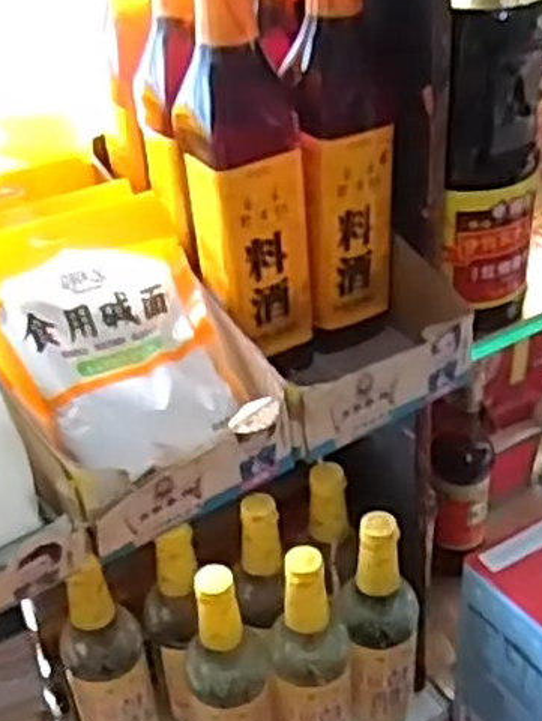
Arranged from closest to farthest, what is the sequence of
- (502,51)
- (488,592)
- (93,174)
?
(502,51)
(93,174)
(488,592)

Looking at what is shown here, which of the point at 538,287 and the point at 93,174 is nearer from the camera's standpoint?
the point at 93,174

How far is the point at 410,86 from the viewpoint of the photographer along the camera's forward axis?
1.856ft

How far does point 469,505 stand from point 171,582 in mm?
335

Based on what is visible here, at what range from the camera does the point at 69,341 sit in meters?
0.528

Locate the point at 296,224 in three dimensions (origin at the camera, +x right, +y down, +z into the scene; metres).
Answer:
(0.015, -0.078, 0.574)

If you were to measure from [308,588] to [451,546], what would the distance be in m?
0.277

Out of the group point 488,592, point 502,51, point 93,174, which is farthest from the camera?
point 488,592

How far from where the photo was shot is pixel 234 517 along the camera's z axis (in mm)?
777

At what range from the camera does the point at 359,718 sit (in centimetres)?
81.8

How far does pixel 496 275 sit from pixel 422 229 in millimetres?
67

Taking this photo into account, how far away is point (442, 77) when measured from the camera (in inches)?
21.80

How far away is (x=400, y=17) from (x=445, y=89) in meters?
0.046

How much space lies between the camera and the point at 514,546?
77.7 centimetres

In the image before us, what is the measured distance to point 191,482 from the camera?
50.9cm

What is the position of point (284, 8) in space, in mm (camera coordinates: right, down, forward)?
(8, -204, 588)

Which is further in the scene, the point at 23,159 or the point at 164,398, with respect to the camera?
the point at 23,159

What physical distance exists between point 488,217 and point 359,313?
101 mm

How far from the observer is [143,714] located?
31.78 inches

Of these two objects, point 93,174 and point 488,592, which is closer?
point 93,174

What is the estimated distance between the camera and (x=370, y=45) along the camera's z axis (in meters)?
0.571

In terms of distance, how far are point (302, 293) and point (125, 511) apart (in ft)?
0.605

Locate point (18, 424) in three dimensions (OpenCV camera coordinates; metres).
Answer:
(-0.132, 0.034, 0.508)
